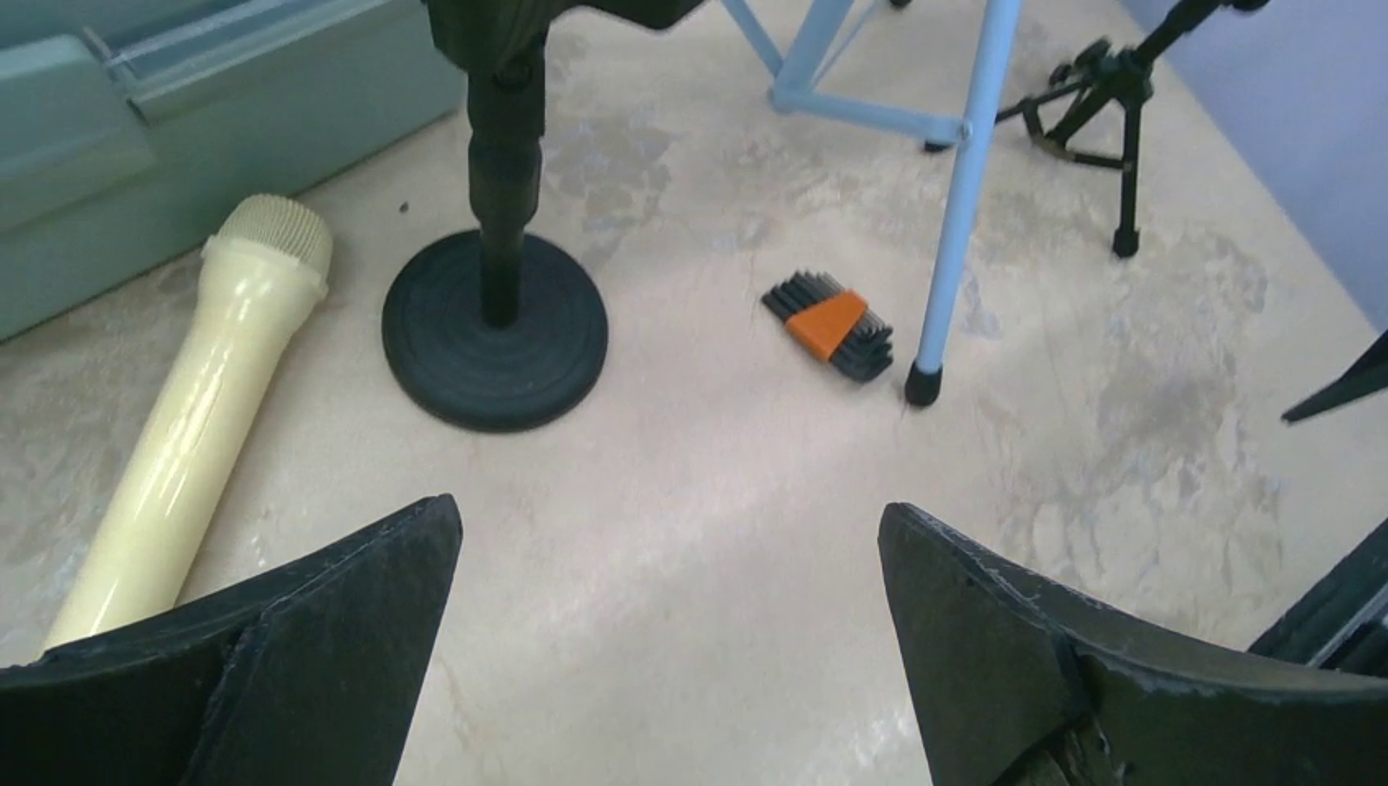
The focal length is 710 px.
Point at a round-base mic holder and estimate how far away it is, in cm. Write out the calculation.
Pixel: (493, 377)
Edge pixels: (382, 331), (608, 331)
Size in pixels = 608 - 382 = 226 px
Real size ~ 10.7 cm
Distance = focal length * real size / size in pixels = 710 * 10.7 / 226 = 33.6 cm
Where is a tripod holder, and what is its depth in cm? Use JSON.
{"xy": [1105, 77], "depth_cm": 44.1}
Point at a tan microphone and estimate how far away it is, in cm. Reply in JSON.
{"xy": [262, 285], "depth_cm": 29.6}
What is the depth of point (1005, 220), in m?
0.490
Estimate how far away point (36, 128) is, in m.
0.217
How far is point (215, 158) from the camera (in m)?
0.292
